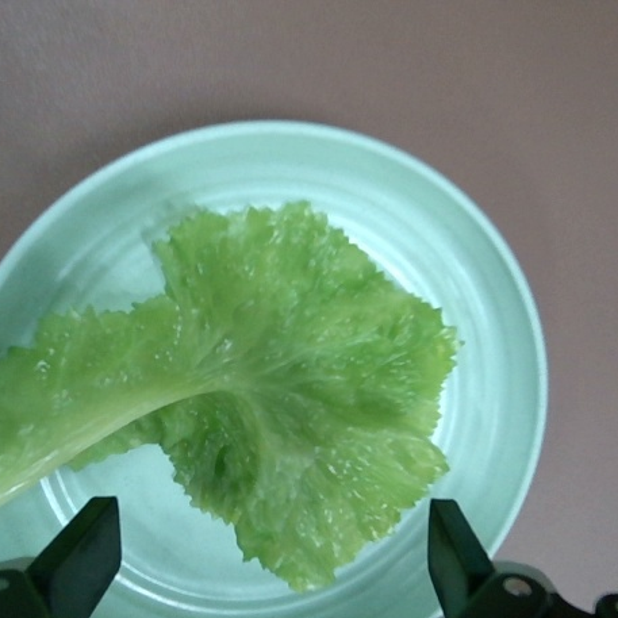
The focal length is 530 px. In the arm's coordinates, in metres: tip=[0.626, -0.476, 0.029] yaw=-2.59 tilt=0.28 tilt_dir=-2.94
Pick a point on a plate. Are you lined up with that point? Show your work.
Plate: pixel (492, 391)
Where the gripper would land: (273, 525)
Offset right in the image ≈ 0.091 m
Offset up in the image ≈ 0.030 m
Image right, in the arm's axes = (cos(yaw), sin(yaw)) = (cos(-2.59), sin(-2.59)) = (-0.852, -0.524)
Image up, in the arm's axes = (-sin(yaw), cos(yaw)) = (0.524, -0.852)
Move = offset right * image right + offset up * image up = 0.091 * (-0.852, -0.524) + 0.030 * (0.524, -0.852) = (-0.062, -0.073) m
Target = tip + move = (0.626, -0.476) + (-0.062, -0.073) = (0.564, -0.549) m
Distance to move = sqrt((-0.062)^2 + (-0.073)^2) = 0.096 m
Lined up (within 0.02 m)? 0.096 >= 0.02, so no
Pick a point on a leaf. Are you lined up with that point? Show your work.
Leaf: pixel (276, 367)
Where the gripper would land: (273, 525)
Offset right in the image ≈ 0.004 m
Offset up in the image ≈ 0.049 m
Image right, in the arm's axes = (cos(yaw), sin(yaw)) = (cos(-2.59), sin(-2.59)) = (-0.852, -0.524)
Image up, in the arm's axes = (-sin(yaw), cos(yaw)) = (0.524, -0.852)
Move = offset right * image right + offset up * image up = 0.004 * (-0.852, -0.524) + 0.049 * (0.524, -0.852) = (0.022, -0.044) m
Target = tip + move = (0.626, -0.476) + (0.022, -0.044) = (0.648, -0.520) m
Distance to move = sqrt(0.022^2 + (-0.044)^2) = 0.049 m
Lined up (within 0.02 m)? 0.049 >= 0.02, so no
